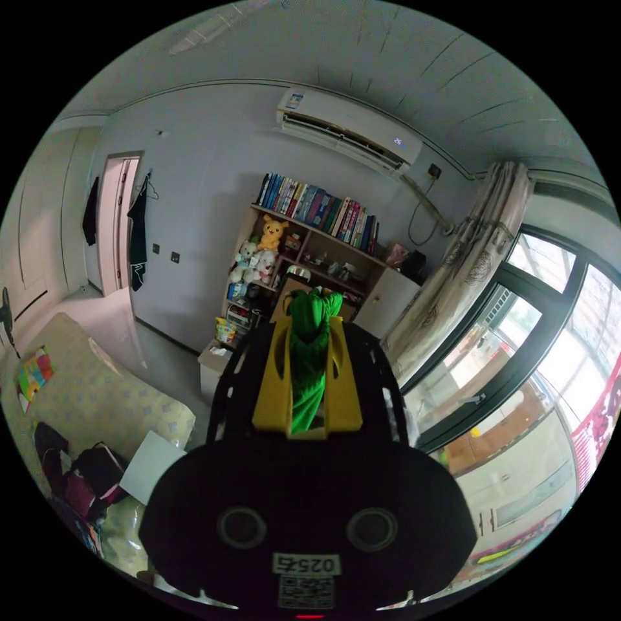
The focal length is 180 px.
d(the spot at pixel column 197, row 288, the spot at pixel column 253, row 207) (cm): 101.1
relative depth the spot at pixel column 197, row 288 wrt the spot at pixel column 253, row 207 (cm): 56.1
the spot at pixel column 362, row 185 depth estimate (cm): 103.6
the spot at pixel column 266, row 275 range from camera (cm): 123.2
distance the spot at pixel column 438, row 275 to the spot at pixel column 266, row 275 (cm): 108.8
the spot at pixel column 264, row 250 depth (cm): 116.8
